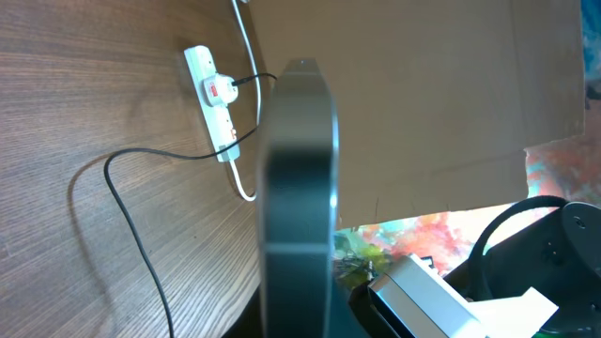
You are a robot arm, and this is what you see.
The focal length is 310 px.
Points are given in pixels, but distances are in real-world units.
How far are the point at (466, 252) and the point at (172, 253) from each other? A rough figure will do. Reply in plain English.
The point at (172, 253) lies at a distance from the point at (466, 252) of about 266cm.

From the camera, how far is the point at (73, 60)? A rough figure will do. Reply in plain English.
The camera sees the point at (73, 60) at a depth of 31cm.

Answer this for the image: the point at (192, 121) closer to the camera than the point at (411, 171)?
yes

How far is the point at (172, 253) from me, looking through this camera? A rough figure will do. Reply in plain English.
Along the camera's viewing axis, the point at (172, 253) is 40cm out.

How far would I have to move to get from the point at (92, 275) to the point at (73, 60) in a straight line? A rough figure will do. Reply in plain English.
The point at (92, 275) and the point at (73, 60) sit about 22cm from each other.

